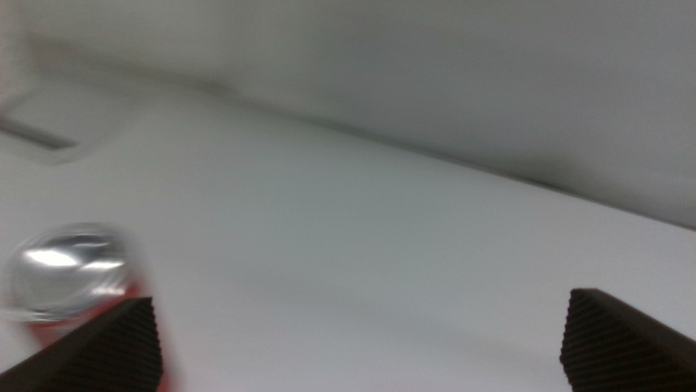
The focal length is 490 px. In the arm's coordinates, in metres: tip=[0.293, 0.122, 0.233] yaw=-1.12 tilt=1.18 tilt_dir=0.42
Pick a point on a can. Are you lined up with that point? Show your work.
Can: at (71, 273)
Where the gripper would land if it went straight down: below the picture
Gap right in the picture: about -0.129 m
Gap up in the picture: about 0.078 m
Picture right, in the arm's axes = (cos(yaw), sin(yaw)) = (cos(-1.12), sin(-1.12)) = (0.436, -0.900)
Picture up, in the arm's axes = (-sin(yaw), cos(yaw)) = (0.900, 0.436)
Move = gap right * picture right + gap up * picture up = -0.129 * (0.436, -0.900) + 0.078 * (0.900, 0.436) = (0.014, 0.150) m
Goal = tip + move = (0.293, 0.122) + (0.014, 0.150) = (0.307, 0.272) m
Distance to move = sqrt(0.014^2 + 0.150^2) = 0.151 m
Lined up (within 0.02 m)? 0.151 >= 0.02, so no
